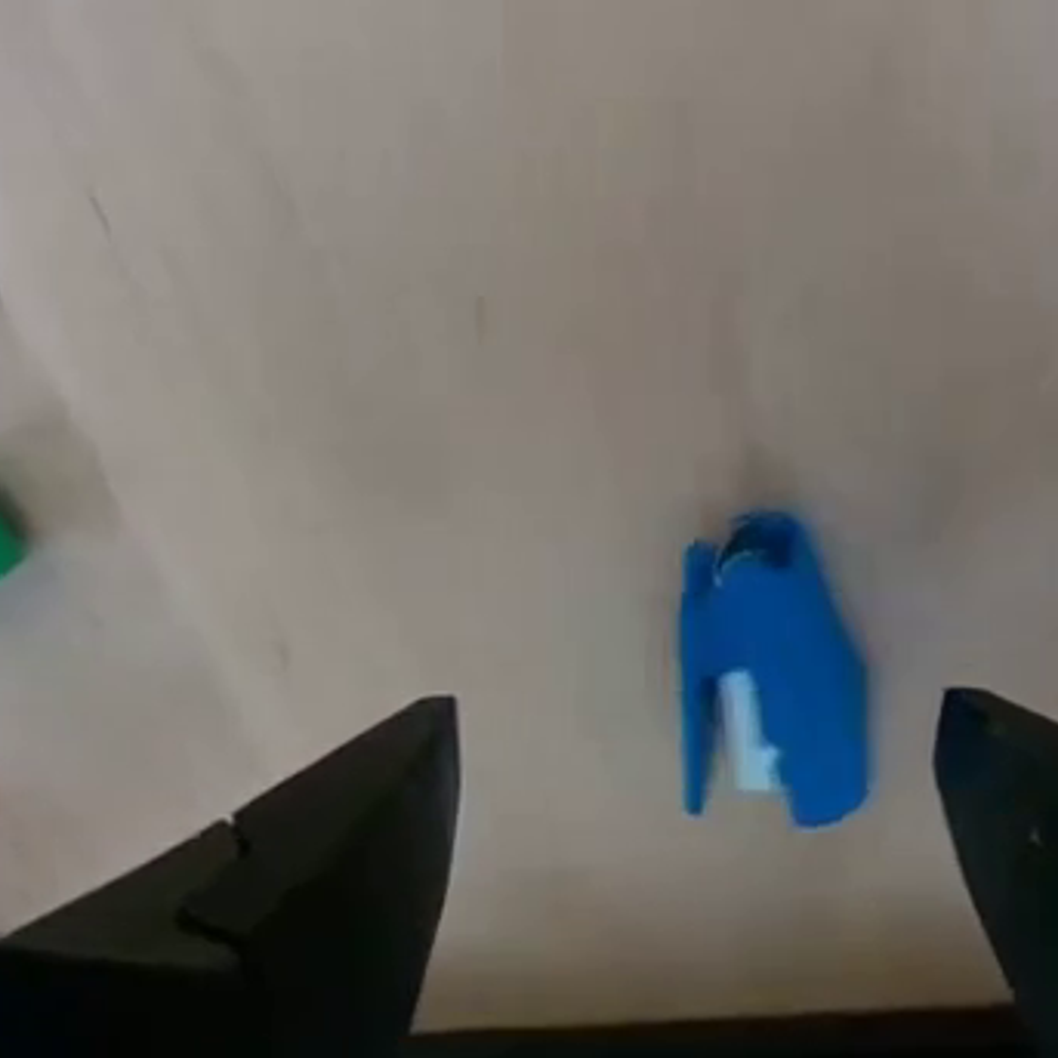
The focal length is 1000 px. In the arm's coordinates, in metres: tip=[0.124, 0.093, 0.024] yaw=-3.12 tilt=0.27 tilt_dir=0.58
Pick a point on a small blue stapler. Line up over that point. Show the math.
Small blue stapler: at (769, 661)
Where the gripper would land: (718, 647)
Error right in the picture ~ 0.006 m
Error up in the picture ~ -0.001 m
Picture right, in the arm's axes = (cos(yaw), sin(yaw)) = (cos(-3.12), sin(-3.12)) = (-1.000, -0.022)
Picture up, in the arm's axes = (-sin(yaw), cos(yaw)) = (0.022, -1.000)
Move = error right * picture right + error up * picture up = 0.006 * (-1.000, -0.022) + (-0.001) * (0.022, -1.000) = (-0.006, 0.001) m
Goal = tip + move = (0.124, 0.093) + (-0.006, 0.001) = (0.118, 0.094) m
Distance to move = sqrt((-0.006)**2 + 0.001**2) = 0.006 m
Already lined up (within 0.02 m)? 0.006 < 0.02, so yes
